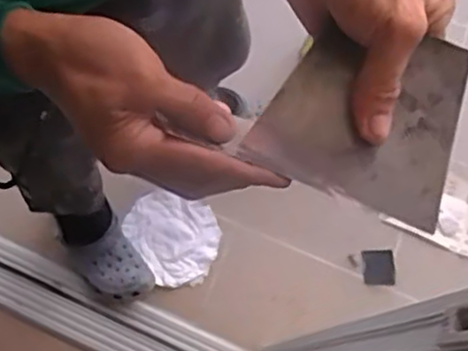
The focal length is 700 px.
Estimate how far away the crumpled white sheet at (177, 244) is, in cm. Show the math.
Endpoints: (123, 233), (221, 233)
True size ≈ 19.1 cm
Size in the image = 221 − 123 = 98 px
Distance = focal length × true size ÷ size in the image = 700 × 19.1 ÷ 98 = 136.4 cm
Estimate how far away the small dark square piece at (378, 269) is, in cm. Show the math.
Endpoints: (378, 249), (378, 285)
True size ≈ 6.9 cm
Size in the image = 285 − 249 = 36 px
Distance = focal length × true size ÷ size in the image = 700 × 6.9 ÷ 36 = 134.2 cm
